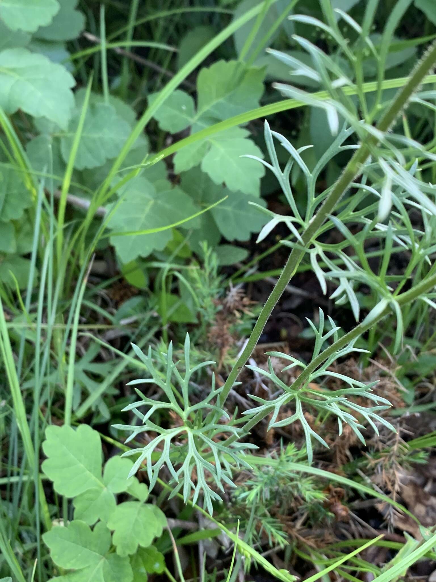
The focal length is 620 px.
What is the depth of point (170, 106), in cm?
33.1
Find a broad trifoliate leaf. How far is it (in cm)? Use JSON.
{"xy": [212, 109], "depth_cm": 33.1}
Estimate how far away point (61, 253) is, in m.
0.32
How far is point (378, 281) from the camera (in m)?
0.18
